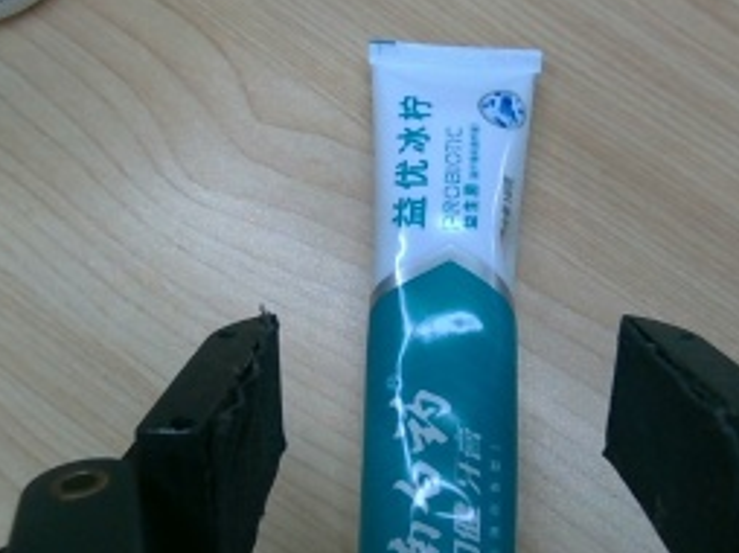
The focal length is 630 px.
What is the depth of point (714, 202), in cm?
16.8
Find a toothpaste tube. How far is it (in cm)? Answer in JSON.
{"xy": [452, 91], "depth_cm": 16.1}
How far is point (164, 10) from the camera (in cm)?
18.2
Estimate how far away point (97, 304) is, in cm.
16.1
